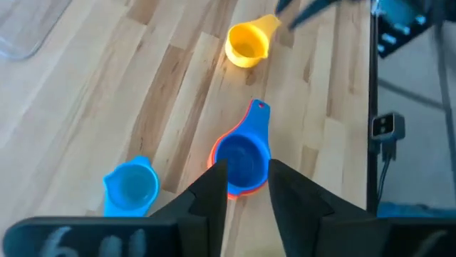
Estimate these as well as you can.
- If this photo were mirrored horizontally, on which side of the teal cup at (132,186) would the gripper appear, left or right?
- Left.
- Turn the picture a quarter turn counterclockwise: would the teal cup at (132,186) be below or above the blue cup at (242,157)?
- Below.
